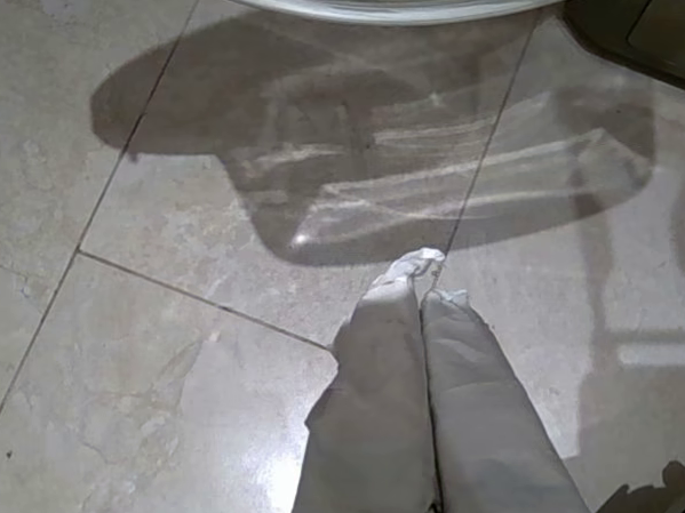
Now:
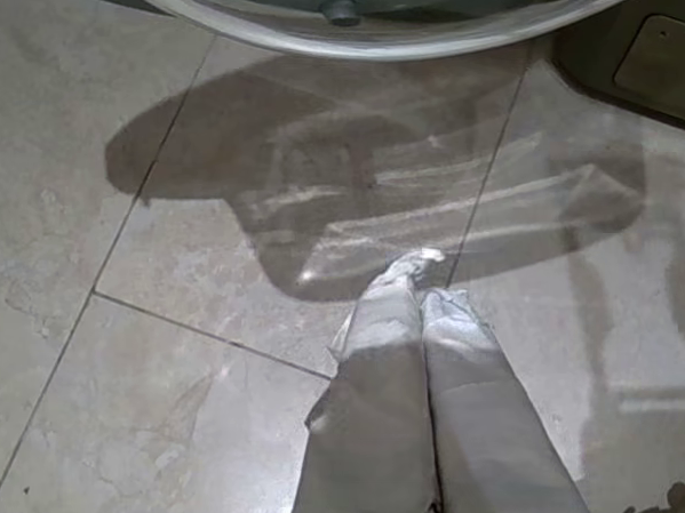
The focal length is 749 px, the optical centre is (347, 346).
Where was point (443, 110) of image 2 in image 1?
[446, 66]
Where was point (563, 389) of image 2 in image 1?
[561, 362]
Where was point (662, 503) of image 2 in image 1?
[657, 481]
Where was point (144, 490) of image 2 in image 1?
[130, 457]
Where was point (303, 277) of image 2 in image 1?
[297, 240]
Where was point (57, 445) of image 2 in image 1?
[41, 408]
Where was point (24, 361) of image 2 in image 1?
[6, 321]
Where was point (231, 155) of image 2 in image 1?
[223, 109]
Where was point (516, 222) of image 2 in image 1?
[519, 187]
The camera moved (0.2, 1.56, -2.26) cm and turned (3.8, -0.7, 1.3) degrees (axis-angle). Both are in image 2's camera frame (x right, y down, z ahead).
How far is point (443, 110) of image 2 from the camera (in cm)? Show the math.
Match in image 1: (446, 66)
Lens distortion: small
Without the rotation = (446, 66) rotated by (-3.8, 0.7, -1.3) degrees = (447, 119)
Parallax in y = 119 - 110 = 9 px, too small to triangulate
Depth ≈ 80.0 cm
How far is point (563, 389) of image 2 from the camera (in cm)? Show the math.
Match in image 1: (561, 362)
Lens distortion: small
Without the rotation = (561, 362) rotated by (-3.8, 0.7, -1.3) degrees = (573, 407)
Parallax in y = 407 - 389 = 18 px
Pixels from centre = 407 - 346 = 61 px
Depth = (focal length * move down - pixels from centre * move ahead) / parallax = (749 * 1.56 - 61 * (-2.26)) / 18 = (1168.44 - (-137.86)) / 18 = 1306.3 / 18 = 72.6 cm
